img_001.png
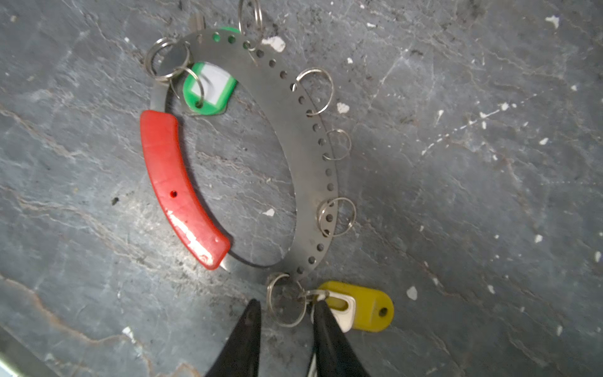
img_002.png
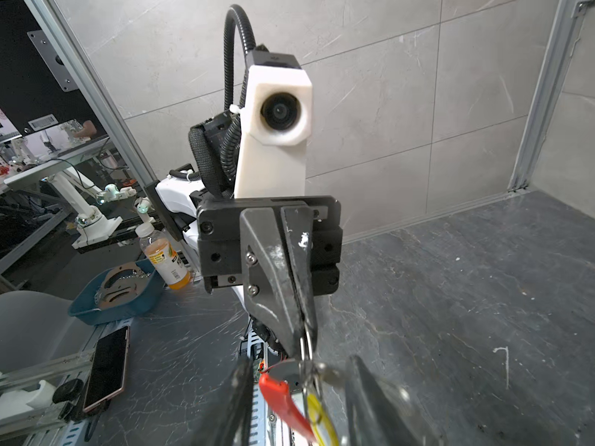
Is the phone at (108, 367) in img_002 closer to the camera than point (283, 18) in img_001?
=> no
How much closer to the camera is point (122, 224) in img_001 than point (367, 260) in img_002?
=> 541 mm
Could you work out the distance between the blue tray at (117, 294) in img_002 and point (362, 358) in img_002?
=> about 690 mm
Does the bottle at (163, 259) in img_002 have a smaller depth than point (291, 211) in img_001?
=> no
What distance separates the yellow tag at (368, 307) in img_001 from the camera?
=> about 118 mm
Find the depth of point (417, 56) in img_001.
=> about 133 mm
